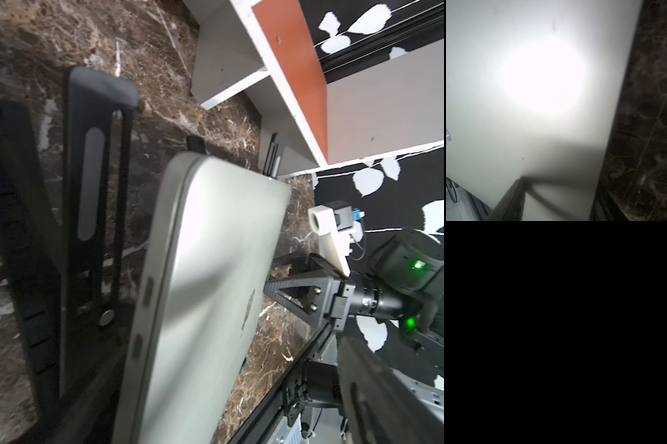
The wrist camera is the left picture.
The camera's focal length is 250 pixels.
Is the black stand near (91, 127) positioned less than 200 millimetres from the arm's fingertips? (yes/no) yes
